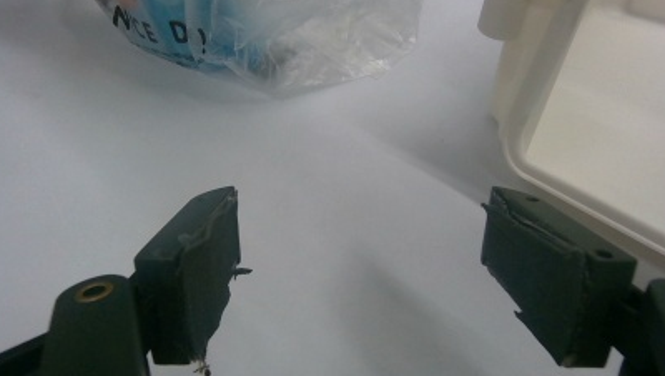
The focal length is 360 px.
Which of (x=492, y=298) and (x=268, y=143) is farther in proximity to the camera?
(x=268, y=143)

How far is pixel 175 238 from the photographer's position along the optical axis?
0.227ft

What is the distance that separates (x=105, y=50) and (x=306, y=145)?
17.8 centimetres

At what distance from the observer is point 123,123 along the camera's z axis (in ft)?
0.68

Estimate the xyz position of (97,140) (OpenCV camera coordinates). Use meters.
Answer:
(-0.131, -0.026, 0.199)

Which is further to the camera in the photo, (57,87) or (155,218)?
(57,87)

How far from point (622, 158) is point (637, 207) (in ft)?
0.09

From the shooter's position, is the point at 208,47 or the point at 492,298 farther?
the point at 208,47

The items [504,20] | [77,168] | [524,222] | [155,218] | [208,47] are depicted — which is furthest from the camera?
[208,47]

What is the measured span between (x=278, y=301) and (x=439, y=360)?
62 mm

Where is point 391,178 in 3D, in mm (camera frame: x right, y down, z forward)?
(28, -4, 173)

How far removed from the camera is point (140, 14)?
0.21 m

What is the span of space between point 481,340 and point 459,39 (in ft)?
0.63

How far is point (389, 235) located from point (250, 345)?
70mm

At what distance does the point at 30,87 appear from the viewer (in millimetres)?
232

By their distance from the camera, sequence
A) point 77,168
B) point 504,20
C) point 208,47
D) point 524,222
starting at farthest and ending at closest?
point 208,47, point 77,168, point 504,20, point 524,222

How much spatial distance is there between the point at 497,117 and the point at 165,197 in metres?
0.17

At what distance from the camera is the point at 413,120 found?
196mm

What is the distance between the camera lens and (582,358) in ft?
0.23

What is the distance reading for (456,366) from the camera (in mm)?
124

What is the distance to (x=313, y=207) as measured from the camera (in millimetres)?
165

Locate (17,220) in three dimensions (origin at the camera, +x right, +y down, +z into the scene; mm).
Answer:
(-150, 15, 169)

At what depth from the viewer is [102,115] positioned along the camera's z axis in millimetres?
211
